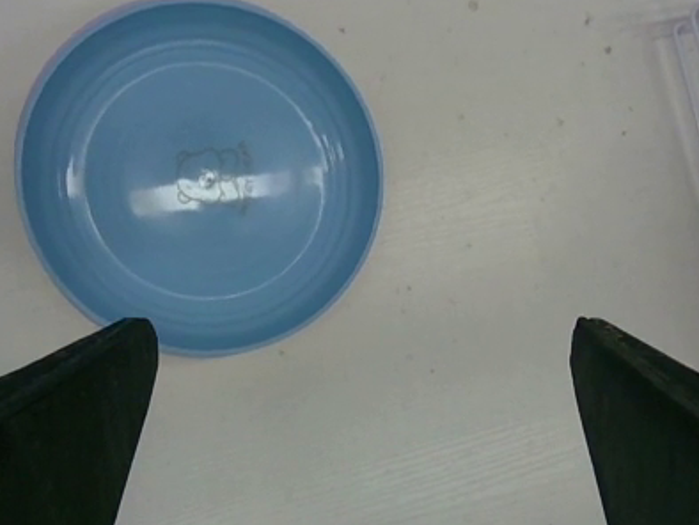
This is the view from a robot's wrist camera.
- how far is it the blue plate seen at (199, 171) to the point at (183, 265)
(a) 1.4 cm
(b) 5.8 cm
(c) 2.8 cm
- (b) 5.8 cm
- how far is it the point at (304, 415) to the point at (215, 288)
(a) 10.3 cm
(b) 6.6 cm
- (a) 10.3 cm
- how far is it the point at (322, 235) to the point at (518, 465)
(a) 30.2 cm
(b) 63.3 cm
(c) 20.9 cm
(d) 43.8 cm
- (c) 20.9 cm
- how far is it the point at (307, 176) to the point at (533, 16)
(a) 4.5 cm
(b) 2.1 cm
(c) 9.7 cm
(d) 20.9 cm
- (d) 20.9 cm
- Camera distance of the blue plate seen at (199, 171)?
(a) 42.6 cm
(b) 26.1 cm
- (a) 42.6 cm
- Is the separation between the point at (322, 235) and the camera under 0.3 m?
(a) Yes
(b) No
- (b) No
